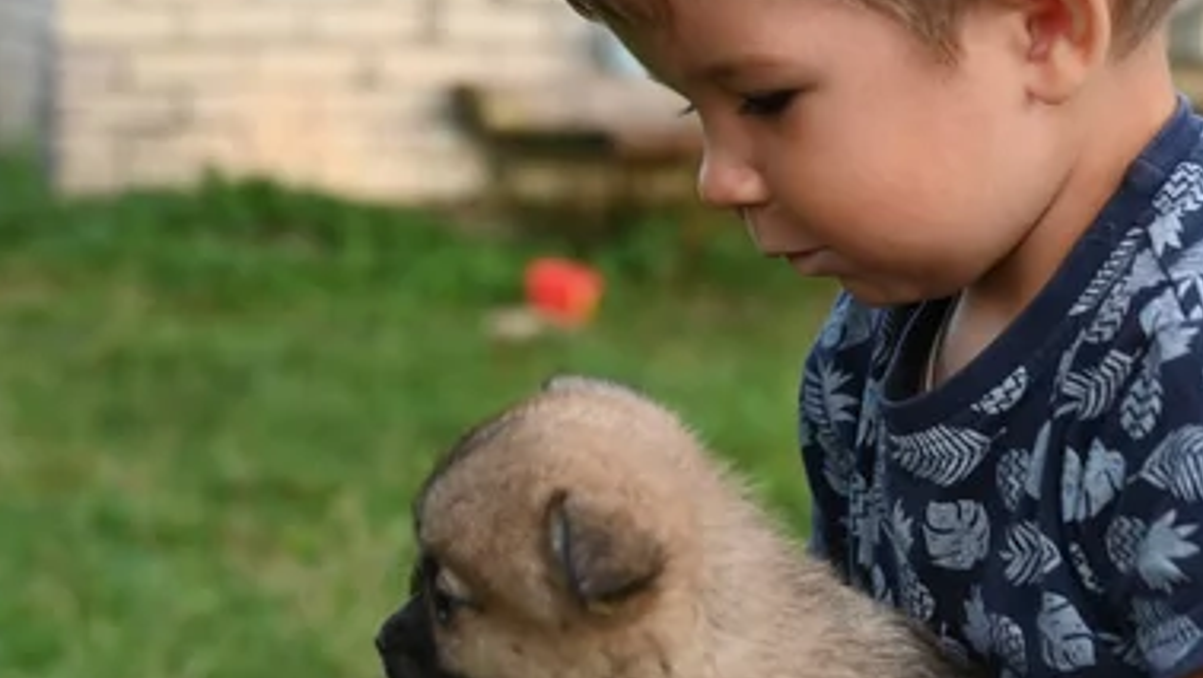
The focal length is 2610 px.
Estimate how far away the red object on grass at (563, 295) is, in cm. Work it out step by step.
Endpoints: (523, 288), (604, 288)
True span ≈ 24.2 cm
Span in the image = 604 - 523 = 81 px
Distance from the camera = focal length · true span / span in the image = 2610 · 24.2 / 81 = 779.8 cm
